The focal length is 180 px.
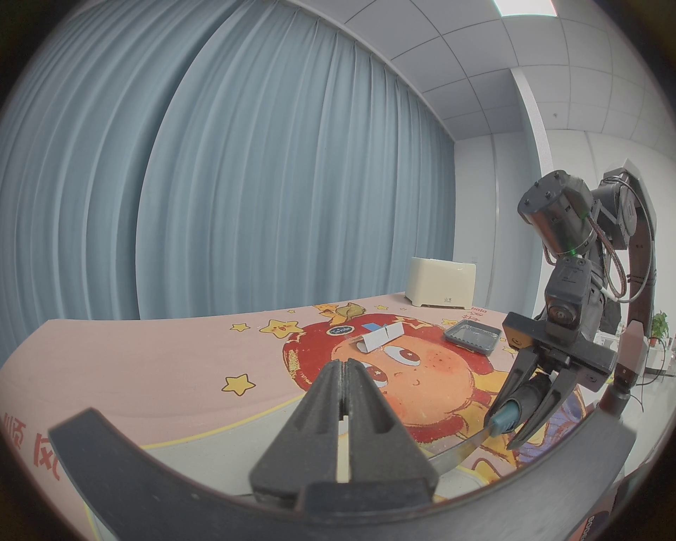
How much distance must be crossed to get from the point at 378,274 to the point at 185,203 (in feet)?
4.318

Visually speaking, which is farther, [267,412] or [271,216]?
[271,216]

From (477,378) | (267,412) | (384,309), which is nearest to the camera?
(267,412)

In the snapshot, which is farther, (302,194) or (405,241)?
(405,241)

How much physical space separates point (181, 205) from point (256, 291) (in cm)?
52.2

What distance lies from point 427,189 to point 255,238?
5.973 feet

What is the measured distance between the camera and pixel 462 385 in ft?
0.626

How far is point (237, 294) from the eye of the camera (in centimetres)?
80.8

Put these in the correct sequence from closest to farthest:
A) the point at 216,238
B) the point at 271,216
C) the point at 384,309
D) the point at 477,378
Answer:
the point at 477,378, the point at 384,309, the point at 216,238, the point at 271,216

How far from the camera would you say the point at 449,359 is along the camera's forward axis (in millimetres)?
259

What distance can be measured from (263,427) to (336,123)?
136.6cm

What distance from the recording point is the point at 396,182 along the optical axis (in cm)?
140.1

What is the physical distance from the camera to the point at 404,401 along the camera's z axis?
0.571 feet

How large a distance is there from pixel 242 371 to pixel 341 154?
119.7cm

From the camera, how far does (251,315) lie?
0.387m

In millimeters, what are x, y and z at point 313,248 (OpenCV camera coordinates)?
(-134, -122, 1031)

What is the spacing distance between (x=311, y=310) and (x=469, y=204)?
2876 mm

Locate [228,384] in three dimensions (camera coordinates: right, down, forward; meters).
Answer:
(-0.127, 0.134, 0.172)

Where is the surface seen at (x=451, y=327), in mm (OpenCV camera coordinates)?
(257, 130, 360)

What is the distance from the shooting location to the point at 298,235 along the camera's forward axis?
95.6cm

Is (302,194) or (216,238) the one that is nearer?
(216,238)

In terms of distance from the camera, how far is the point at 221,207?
0.703 m

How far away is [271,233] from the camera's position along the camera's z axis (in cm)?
86.5
